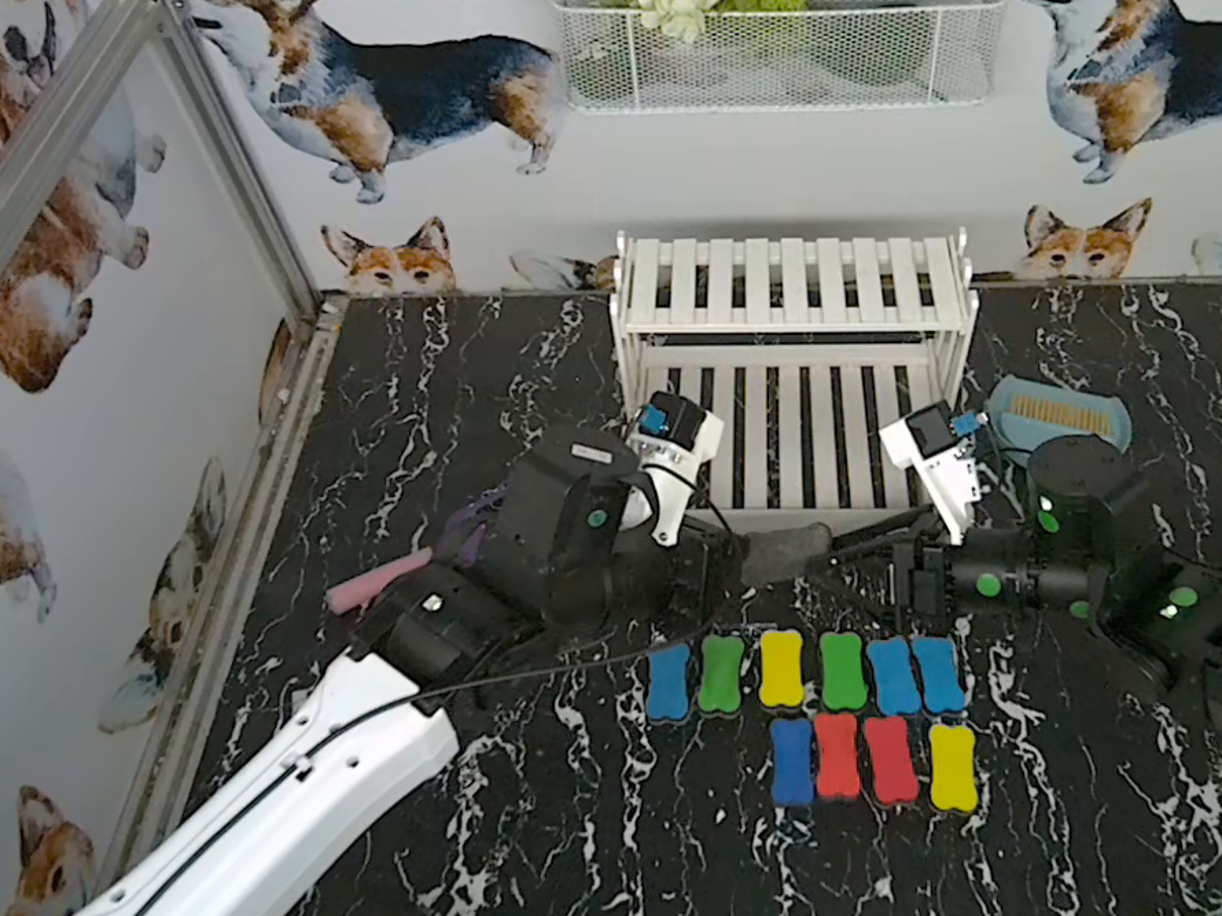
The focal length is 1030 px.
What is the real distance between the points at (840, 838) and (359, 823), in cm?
47.8
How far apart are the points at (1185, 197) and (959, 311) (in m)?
0.517
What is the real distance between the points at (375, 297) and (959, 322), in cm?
76.7
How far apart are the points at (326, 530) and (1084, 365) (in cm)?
83.8
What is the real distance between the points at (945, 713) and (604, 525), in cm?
46.8
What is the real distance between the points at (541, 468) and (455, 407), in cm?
64.3
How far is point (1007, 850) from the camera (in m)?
0.834
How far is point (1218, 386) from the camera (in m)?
1.148
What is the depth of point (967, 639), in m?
0.953
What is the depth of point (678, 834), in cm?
84.3
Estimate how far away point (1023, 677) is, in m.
0.926
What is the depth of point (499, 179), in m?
1.144
